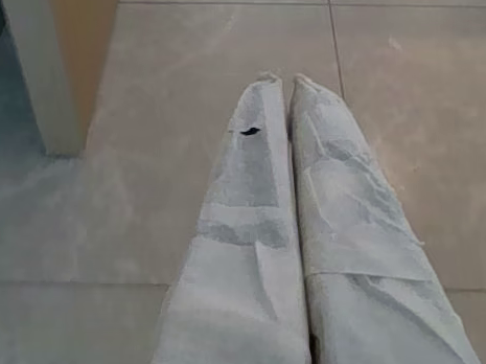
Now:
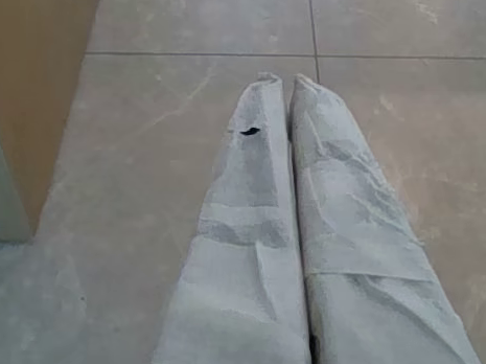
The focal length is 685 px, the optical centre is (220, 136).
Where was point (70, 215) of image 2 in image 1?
[113, 136]
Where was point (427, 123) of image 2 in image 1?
[432, 61]
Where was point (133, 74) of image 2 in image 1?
[163, 21]
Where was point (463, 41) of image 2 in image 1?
out of view
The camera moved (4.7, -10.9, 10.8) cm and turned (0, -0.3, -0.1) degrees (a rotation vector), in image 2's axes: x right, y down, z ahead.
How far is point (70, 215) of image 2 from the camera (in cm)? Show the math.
In image 1: (113, 136)
Lens distortion: small
Corrected for the turn = (113, 136) rotated by (0, 0.3, 0.1) degrees = (117, 136)
Disparity in y = 136 − 215 = -79 px
Pixels from centre = 136 − 136 = 0 px
Depth = (focal length × move down − pixels from centre × move ahead) / disparity = (685 × (-10.9) − 0 × 10.8) / (-79) = (-7466.5 − 0) / (-79) = -7466.5 / (-79) = 94.5 cm
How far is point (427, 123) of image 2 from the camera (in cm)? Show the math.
In image 1: (432, 61)
Lens distortion: small
Corrected for the turn = (432, 61) rotated by (0, 0.3, 0.1) degrees = (436, 61)
Disparity in y = 61 − 123 = -62 px
Pixels from centre = 61 − 136 = -75 px
Depth = (focal length × move down − pixels from centre × move ahead) / disparity = (685 × (-10.9) − (-75) × 10.8) / (-62) = (-7466.5 − (-810)) / (-62) = -6656.5 / (-62) = 107.4 cm
